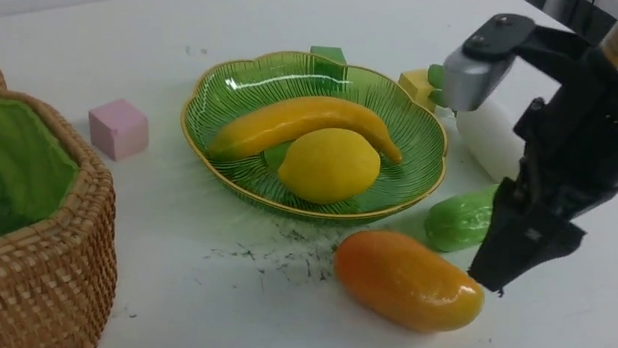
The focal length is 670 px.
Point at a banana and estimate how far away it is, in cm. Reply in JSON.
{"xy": [294, 120], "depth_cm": 62.8}
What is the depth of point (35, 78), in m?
0.648
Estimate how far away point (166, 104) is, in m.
0.668
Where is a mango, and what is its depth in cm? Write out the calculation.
Location: (408, 281)
Edges: (338, 244), (473, 320)
Size in pixels = √((473 − 338)² + (320 − 244)²) = 155 px
Real size ≈ 11.8 cm
Depth = focal length × real size / size in pixels = 670 × 11.8 / 155 = 51.0 cm
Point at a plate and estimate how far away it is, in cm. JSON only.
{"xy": [226, 94], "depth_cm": 66.2}
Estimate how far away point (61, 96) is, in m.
0.637
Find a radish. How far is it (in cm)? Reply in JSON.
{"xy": [492, 135], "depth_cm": 67.0}
